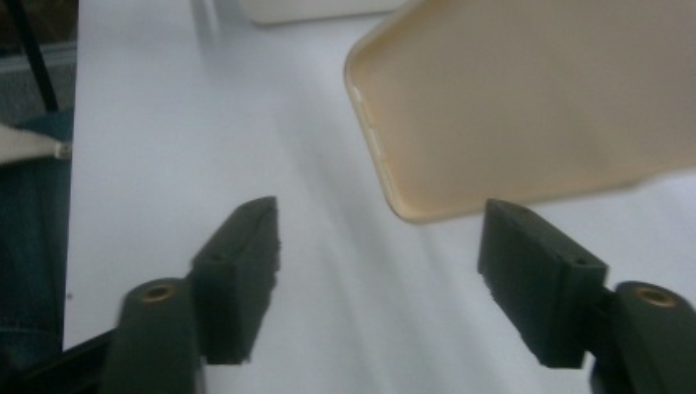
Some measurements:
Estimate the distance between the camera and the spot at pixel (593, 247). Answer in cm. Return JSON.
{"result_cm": 21}

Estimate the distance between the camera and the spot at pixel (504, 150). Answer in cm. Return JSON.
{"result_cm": 13}

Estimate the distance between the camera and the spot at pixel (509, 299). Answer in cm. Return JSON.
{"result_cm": 9}

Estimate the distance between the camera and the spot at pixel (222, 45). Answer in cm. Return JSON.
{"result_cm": 26}

